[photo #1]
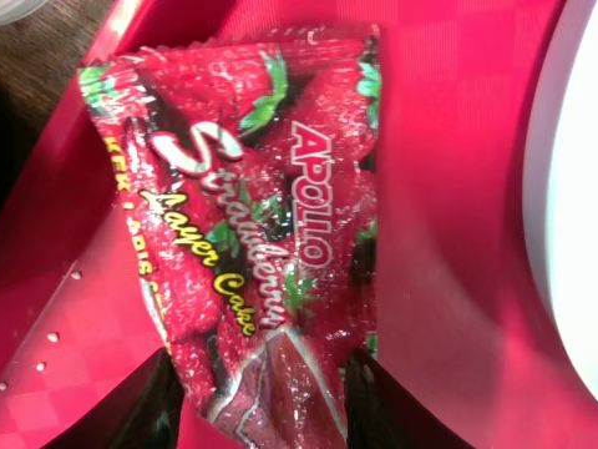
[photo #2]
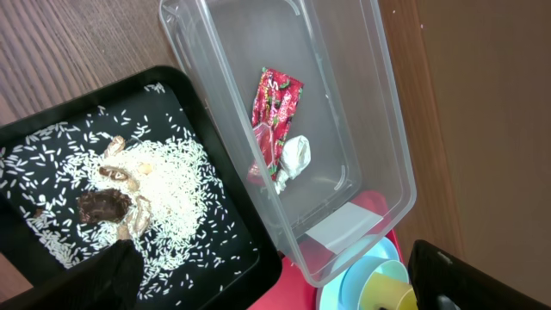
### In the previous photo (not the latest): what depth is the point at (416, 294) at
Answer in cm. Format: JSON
{"value_cm": 11.1}

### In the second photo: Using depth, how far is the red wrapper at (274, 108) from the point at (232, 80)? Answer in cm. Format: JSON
{"value_cm": 12.5}

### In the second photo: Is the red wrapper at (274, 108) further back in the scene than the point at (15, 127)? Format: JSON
{"value": true}

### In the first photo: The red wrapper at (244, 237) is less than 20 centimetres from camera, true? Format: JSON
{"value": true}

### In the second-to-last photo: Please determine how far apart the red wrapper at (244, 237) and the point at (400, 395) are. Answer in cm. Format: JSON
{"value_cm": 3.9}

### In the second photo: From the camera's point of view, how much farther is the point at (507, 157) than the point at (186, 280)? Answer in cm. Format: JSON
{"value_cm": 17.7}

